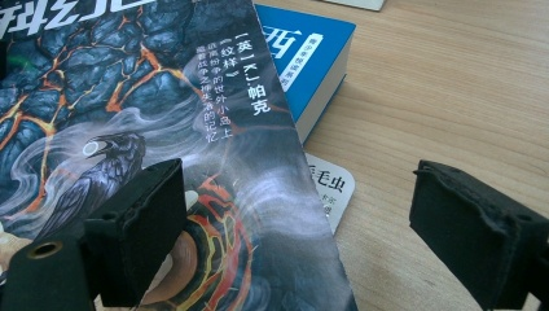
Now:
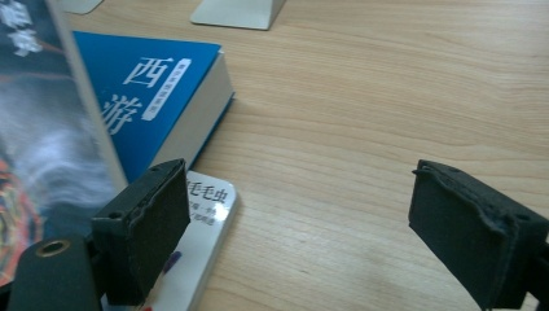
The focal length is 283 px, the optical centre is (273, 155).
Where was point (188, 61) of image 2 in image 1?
[320, 37]
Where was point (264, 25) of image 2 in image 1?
[378, 6]
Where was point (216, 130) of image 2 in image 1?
[324, 112]
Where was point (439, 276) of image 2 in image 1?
out of view
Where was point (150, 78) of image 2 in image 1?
[277, 49]
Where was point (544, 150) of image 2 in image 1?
out of view
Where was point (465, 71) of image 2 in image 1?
out of view
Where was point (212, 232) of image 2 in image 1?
[330, 222]
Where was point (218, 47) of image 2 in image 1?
[353, 26]
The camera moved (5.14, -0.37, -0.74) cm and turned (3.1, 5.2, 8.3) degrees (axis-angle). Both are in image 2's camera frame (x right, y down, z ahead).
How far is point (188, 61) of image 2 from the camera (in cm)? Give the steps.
In image 1: (320, 37)
Lens distortion: small
With the camera's turn undone = (320, 37) rotated by (-3.1, -5.2, -8.3) degrees = (277, 52)
Disparity in x = 277 - 188 = 89 px
Pixels from centre = 277 - 273 = 4 px
Depth = (focal length * move right - pixels from centre * move ahead) / disparity = (283 * 5.14 - 4 * (-0.74)) / 89 = (1454.62 - (-2.96)) / 89 = 1457.58 / 89 = 16.4 cm
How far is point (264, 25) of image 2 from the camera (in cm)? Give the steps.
In image 1: (378, 6)
Lens distortion: small
With the camera's turn undone = (378, 6) rotated by (-3.1, -5.2, -8.3) degrees = (327, 17)
Disparity in x = 327 - 264 = 63 px
Pixels from centre = 327 - 273 = 54 px
Depth = (focal length * move right - pixels from centre * move ahead) / disparity = (283 * 5.14 - 54 * (-0.74)) / 63 = (1454.62 - (-39.96)) / 63 = 1494.58 / 63 = 23.7 cm
